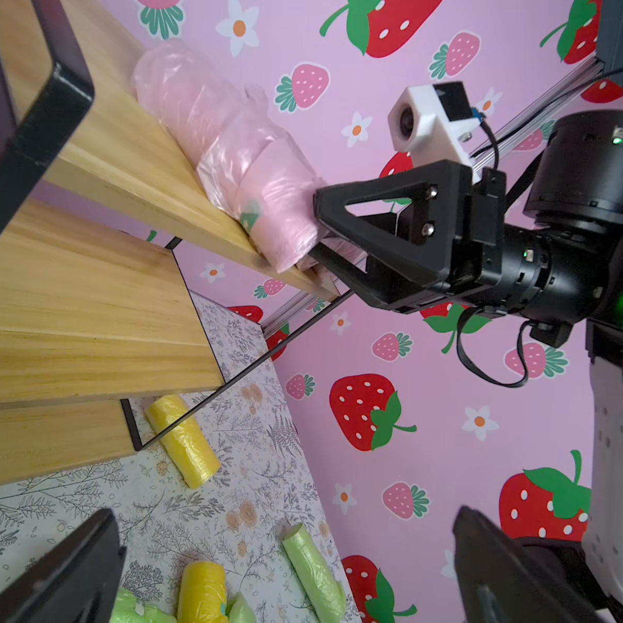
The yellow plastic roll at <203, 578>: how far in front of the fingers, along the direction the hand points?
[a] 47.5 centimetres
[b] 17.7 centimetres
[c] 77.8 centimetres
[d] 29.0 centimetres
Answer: b
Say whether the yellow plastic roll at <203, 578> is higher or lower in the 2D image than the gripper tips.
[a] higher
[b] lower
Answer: b
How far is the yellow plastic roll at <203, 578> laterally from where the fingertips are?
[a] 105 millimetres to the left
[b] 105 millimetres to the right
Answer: a
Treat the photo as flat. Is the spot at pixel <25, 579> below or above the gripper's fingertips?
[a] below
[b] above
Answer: a
